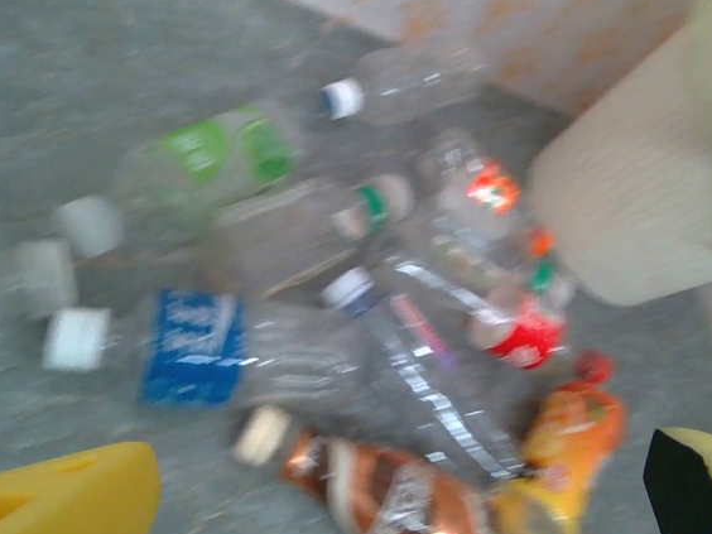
<question>Ranked by vertical place in the image, with rank 1 nearest the top edge, which of the white-capped bottle at pixel [398, 83] or the brown bottle at pixel [388, 496] has the lower-numbered rank?</question>
<answer>the white-capped bottle</answer>
<question>If depth keying removed only the more distant of the white-capped bottle at pixel [398, 83] and the brown bottle at pixel [388, 496], would the brown bottle at pixel [388, 496] stay in the picture?</question>
<answer>yes</answer>
